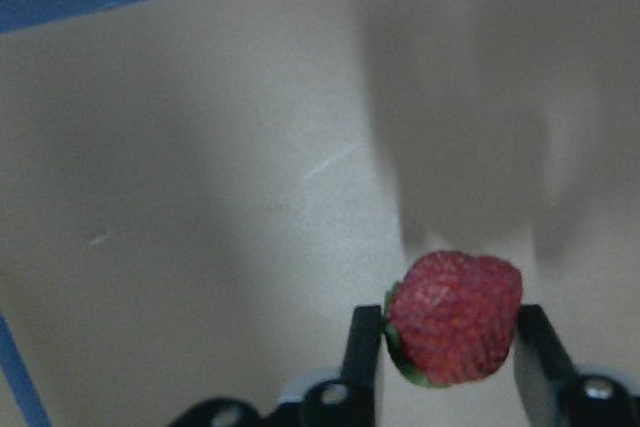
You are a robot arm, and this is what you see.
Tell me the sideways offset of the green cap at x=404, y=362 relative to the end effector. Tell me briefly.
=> Laterally, the green cap at x=404, y=362 lies away from the gripper tips by 12 millimeters left.
